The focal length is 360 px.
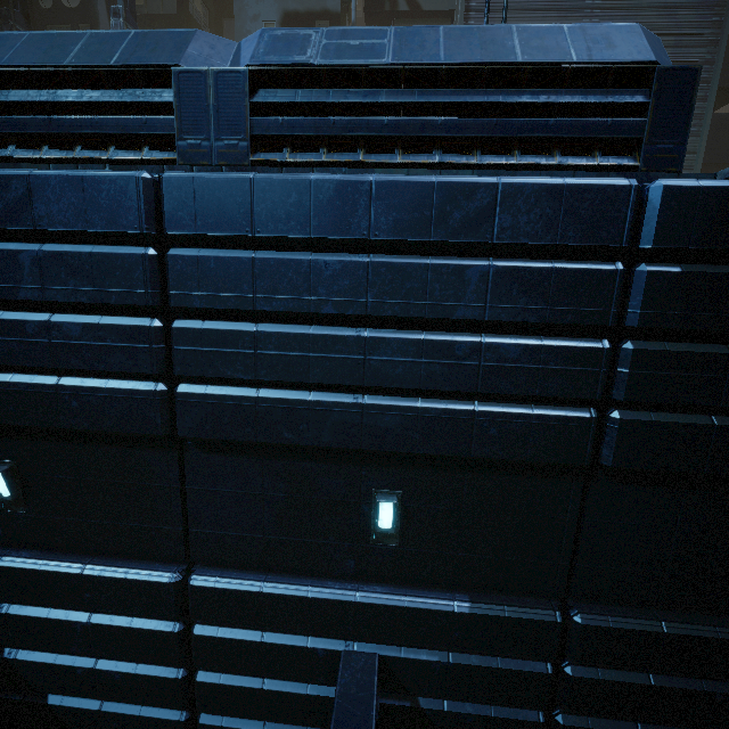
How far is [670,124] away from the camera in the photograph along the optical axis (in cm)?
443

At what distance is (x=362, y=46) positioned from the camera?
190 inches

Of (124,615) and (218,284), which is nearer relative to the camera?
(218,284)

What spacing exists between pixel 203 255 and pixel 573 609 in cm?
742

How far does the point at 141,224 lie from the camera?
4754mm

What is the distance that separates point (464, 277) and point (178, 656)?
7.58 meters

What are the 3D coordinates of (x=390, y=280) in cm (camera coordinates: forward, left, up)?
(463, -33, 106)

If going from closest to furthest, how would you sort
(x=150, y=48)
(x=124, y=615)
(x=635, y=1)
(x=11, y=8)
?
(x=150, y=48), (x=124, y=615), (x=635, y=1), (x=11, y=8)

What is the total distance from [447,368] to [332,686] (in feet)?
18.8

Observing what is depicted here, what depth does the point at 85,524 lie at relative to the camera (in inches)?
236

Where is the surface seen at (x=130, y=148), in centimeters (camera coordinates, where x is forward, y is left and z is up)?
(521, 335, 309)

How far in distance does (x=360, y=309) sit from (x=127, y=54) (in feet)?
15.7

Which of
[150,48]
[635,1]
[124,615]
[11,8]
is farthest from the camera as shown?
[11,8]

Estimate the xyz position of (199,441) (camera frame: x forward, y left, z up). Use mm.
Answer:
(5535, 2499, -1168)

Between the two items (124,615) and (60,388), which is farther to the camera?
(124,615)

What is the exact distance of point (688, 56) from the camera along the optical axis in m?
13.1

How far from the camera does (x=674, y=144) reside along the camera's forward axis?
446 cm

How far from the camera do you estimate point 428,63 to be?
459 centimetres

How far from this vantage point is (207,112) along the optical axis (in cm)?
482

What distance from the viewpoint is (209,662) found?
6086 mm

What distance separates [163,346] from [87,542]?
3.80 metres

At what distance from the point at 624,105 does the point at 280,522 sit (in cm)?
736
